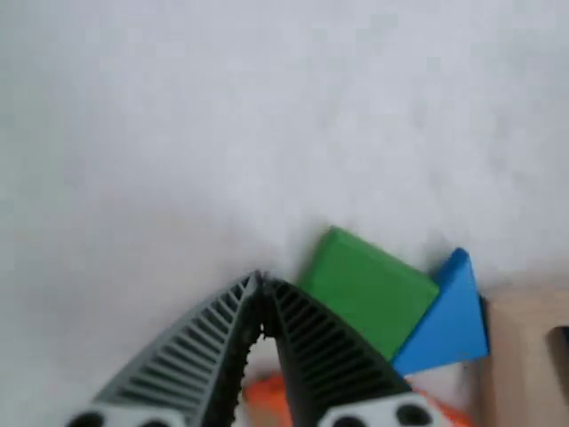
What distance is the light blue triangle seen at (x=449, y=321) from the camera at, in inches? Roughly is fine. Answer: 5 inches.
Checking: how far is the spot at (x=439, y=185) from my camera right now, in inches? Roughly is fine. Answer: 5 inches.
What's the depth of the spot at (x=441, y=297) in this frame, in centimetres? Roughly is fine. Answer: 12 centimetres.
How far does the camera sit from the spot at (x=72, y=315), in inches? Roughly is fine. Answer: 5 inches.
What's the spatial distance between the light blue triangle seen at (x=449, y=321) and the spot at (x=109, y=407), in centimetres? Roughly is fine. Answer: 9 centimetres.
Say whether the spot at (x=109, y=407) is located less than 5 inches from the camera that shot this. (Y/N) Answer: Y.
